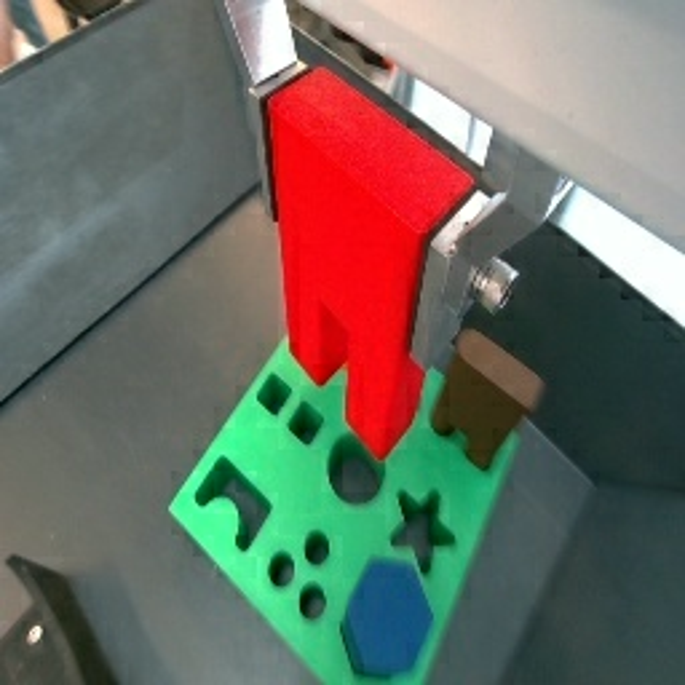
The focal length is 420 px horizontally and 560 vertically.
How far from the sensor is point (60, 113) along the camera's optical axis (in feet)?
1.523

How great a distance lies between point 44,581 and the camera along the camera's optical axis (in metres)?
0.340

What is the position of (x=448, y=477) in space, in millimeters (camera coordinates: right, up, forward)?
(103, -92, 378)

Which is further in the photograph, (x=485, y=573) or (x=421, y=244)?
(x=485, y=573)

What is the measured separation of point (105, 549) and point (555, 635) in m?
0.411

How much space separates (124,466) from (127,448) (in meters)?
0.015

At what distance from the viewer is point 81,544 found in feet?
1.298

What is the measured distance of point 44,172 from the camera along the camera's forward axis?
458 millimetres

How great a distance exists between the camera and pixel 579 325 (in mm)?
373

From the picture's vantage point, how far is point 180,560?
1.285 ft

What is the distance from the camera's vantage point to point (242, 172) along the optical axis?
0.571 m

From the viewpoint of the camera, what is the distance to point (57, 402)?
452 mm

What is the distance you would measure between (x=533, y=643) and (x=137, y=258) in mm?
518

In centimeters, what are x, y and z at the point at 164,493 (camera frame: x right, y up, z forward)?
(-17.1, -11.4, 41.6)

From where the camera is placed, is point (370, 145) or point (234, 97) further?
point (234, 97)

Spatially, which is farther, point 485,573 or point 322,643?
point 485,573

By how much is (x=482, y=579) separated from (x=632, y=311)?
0.719 feet

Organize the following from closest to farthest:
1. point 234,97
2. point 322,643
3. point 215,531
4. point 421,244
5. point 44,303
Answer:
point 421,244 < point 322,643 < point 215,531 < point 44,303 < point 234,97

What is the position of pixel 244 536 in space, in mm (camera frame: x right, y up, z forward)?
(-83, -134, 384)

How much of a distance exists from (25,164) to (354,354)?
1.549 feet

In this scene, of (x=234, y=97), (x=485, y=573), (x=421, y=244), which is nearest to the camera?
(x=421, y=244)

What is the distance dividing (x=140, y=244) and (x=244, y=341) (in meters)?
0.161

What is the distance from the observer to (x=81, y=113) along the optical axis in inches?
18.67
